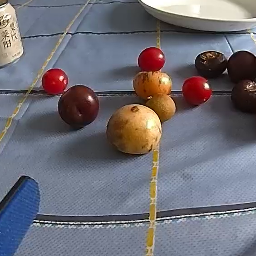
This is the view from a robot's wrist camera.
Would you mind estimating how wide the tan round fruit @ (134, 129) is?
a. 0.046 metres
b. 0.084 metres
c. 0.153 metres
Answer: a
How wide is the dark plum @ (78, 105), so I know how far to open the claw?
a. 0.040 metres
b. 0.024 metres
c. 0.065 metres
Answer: a
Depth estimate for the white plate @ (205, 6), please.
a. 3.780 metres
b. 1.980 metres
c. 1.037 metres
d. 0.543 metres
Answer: d
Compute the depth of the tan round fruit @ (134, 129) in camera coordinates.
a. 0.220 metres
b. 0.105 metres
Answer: a
